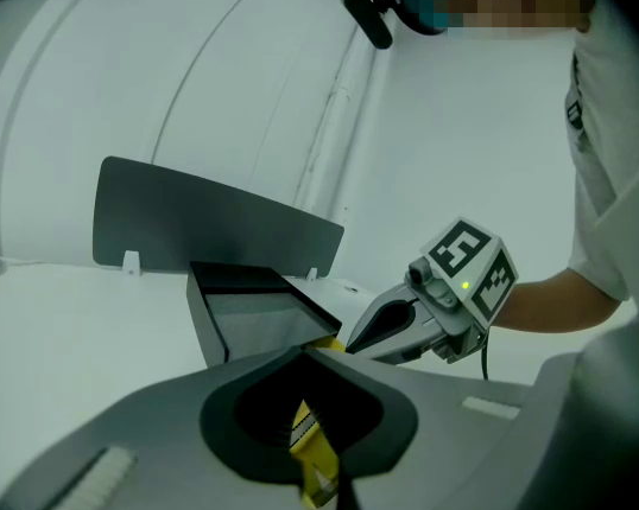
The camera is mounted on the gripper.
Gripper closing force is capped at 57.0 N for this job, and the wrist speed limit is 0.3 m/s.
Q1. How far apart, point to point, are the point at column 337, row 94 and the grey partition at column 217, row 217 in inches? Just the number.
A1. 26.4

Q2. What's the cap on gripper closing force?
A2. The gripper closing force is capped at 57.0 N.

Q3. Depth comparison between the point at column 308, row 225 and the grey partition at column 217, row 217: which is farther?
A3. point at column 308, row 225

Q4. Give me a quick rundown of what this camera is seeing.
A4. A gripper with dark jaws is in the foreground, with something yellow at its tips, over a white work surface. A dark open-topped box sits ahead with a low grey panel behind it. On the right, a person in a light short-sleeved top has an arm by a second gripper carrying black-and-white square markers.

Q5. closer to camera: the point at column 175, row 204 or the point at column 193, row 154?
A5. point at column 175, row 204

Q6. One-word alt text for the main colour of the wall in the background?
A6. White

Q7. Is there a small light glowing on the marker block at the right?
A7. Yes, a yellow-green one.

